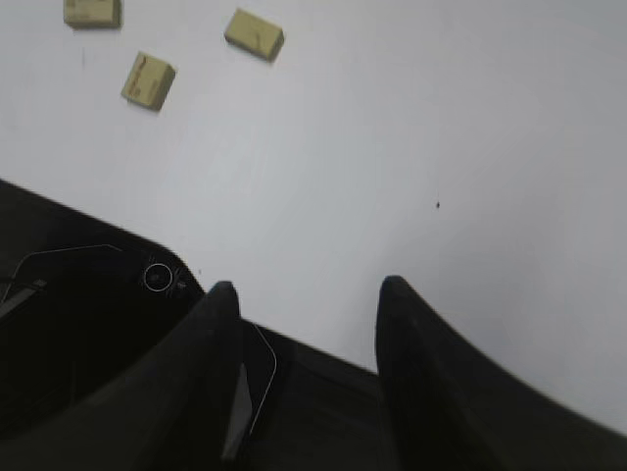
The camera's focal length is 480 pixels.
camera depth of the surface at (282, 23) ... 0.310 meters
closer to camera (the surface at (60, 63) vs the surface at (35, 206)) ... the surface at (60, 63)
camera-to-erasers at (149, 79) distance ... 0.297 meters
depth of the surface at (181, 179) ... 0.306 meters
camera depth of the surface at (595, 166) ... 0.305 meters
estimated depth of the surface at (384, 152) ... 0.306 meters
